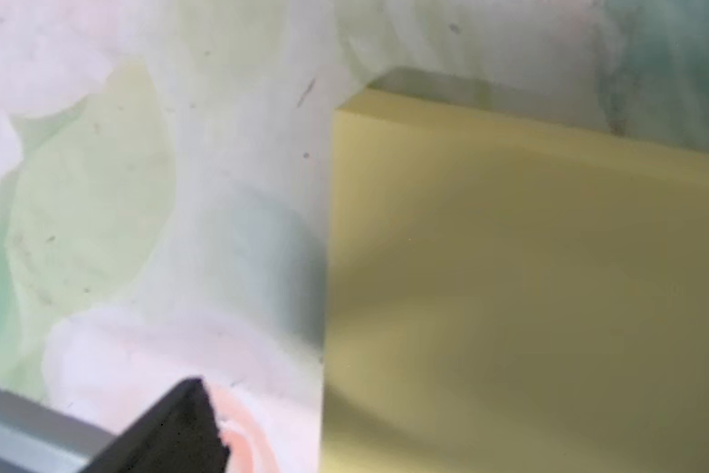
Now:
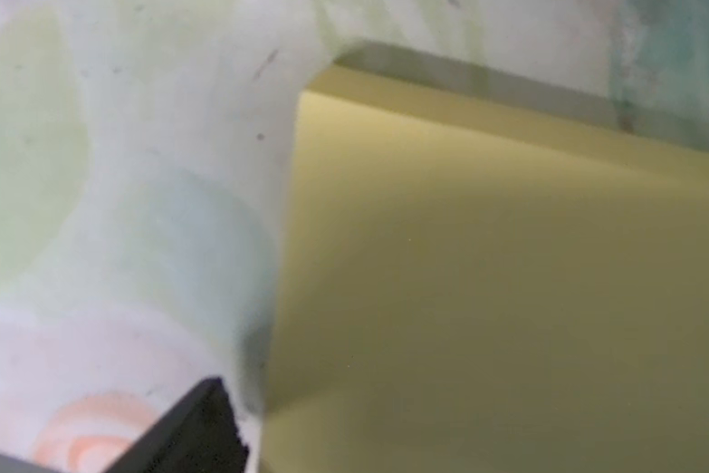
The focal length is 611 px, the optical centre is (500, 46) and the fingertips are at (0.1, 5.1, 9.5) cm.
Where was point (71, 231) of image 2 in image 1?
[165, 242]
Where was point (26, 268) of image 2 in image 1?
[134, 275]
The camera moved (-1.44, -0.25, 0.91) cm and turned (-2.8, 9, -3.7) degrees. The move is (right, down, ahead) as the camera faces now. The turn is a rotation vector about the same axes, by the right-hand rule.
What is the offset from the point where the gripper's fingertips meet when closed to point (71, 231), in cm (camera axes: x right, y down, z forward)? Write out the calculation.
Same point in image 1: (165, 242)
Lens distortion: small
Without the rotation = (165, 242) rotated by (2.8, -9, 3.7) degrees = (21, 202)
Shift in x = 21 - 71 = -50 px
Pixels from centre = 21 - 500 = -479 px
Depth = (focal length * move right - pixels from centre * move ahead) / shift = (611 * (-1.44) - (-479) * 0.91) / (-50) = (-879.84 - (-435.89)) / (-50) = -443.95 / (-50) = 8.9 cm
Right of the camera ≈ -6.3 cm
Down from the camera ≈ 2.5 cm
Offset = (right, down, depth) - fingertips = (-6.3, 2.5, 8.9) - (0.1, 5.1, 9.5) = (-6.4, -2.6, -0.6) cm
If I closed now, would that point be between the fingertips? no
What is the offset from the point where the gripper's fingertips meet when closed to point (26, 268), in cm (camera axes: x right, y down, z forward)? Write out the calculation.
Same point in image 1: (134, 275)
Lens distortion: small
Without the rotation = (134, 275) rotated by (2.8, -9, 3.7) degrees = (-18, 237)
Shift in x = -18 - 26 = -44 px
Pixels from centre = -18 - 500 = -518 px
Depth = (focal length * move right - pixels from centre * move ahead) / shift = (611 * (-1.44) - (-518) * 0.91) / (-44) = (-879.84 - (-471.38)) / (-44) = -408.46 / (-44) = 9.3 cm
Right of the camera ≈ -7.3 cm
Down from the camera ≈ 3.2 cm
Offset = (right, down, depth) - fingertips = (-7.3, 3.2, 9.3) - (0.1, 5.1, 9.5) = (-7.4, -1.9, -0.2) cm
If I closed now, would that point be between the fingertips? no
